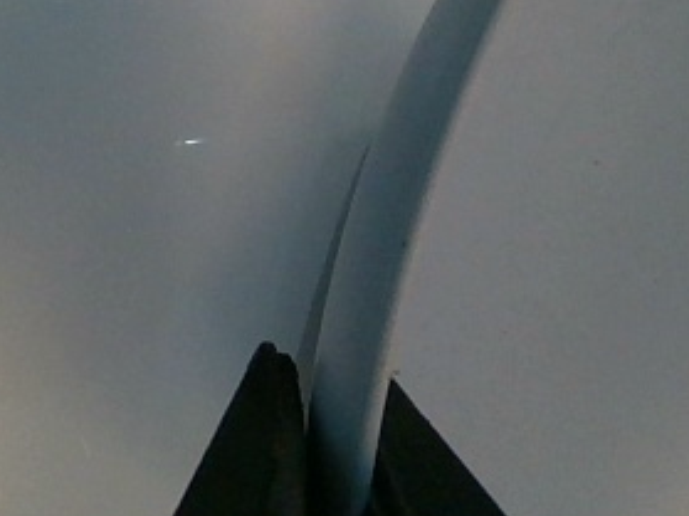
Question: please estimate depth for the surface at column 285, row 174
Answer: The surface at column 285, row 174 sits about 473 mm away.

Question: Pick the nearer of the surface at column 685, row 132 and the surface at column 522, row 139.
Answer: I'd say the surface at column 522, row 139.

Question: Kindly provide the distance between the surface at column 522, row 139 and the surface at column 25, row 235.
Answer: That's roughly 296 mm.

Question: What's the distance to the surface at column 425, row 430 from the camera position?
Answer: 85 mm or so.

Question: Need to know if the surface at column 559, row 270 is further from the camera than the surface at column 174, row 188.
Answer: no

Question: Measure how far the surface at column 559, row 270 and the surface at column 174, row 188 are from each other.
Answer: I'd say 315 mm.

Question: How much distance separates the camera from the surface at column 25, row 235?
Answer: Depth: 380 mm.

